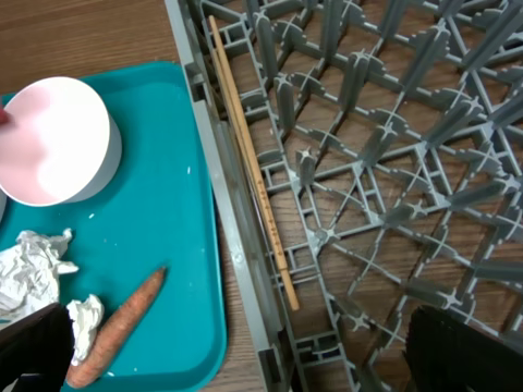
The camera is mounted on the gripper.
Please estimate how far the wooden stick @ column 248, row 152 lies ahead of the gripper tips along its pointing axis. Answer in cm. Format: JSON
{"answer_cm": 21.3}
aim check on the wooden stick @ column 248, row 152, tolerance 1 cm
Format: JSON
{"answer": false}
